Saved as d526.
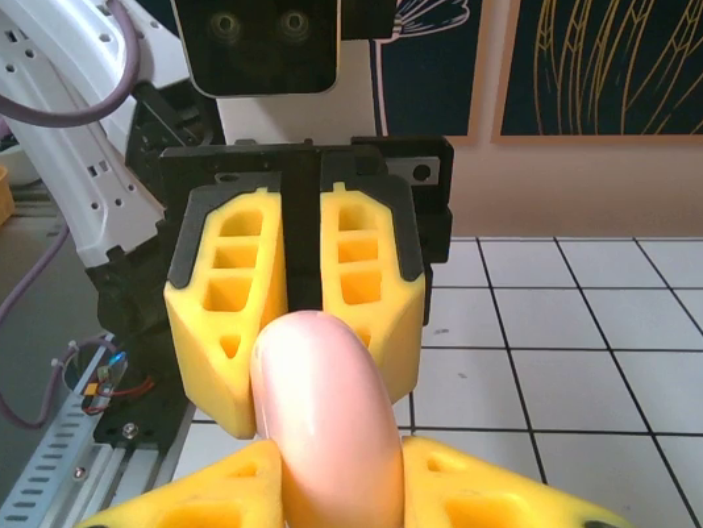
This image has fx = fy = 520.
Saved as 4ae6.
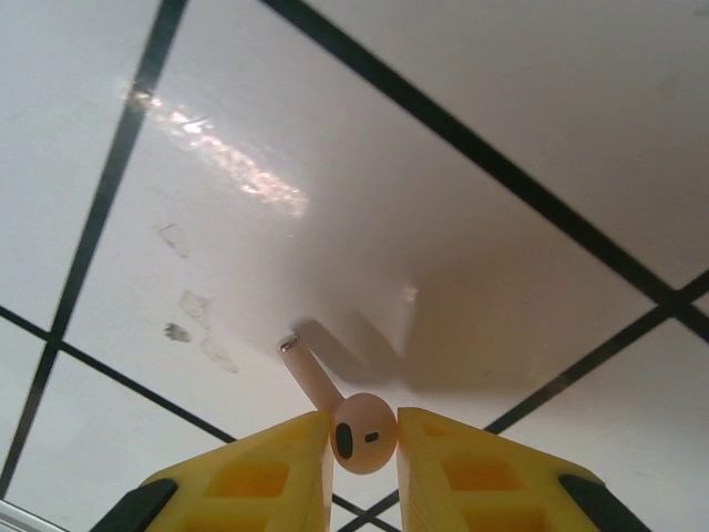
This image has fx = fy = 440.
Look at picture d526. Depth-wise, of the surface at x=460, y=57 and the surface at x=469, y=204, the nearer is the surface at x=460, y=57.
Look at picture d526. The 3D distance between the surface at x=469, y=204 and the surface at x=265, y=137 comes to 606 mm.
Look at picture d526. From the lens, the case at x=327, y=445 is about 78 mm away.
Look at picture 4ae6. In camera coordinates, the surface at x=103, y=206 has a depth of 90 mm.
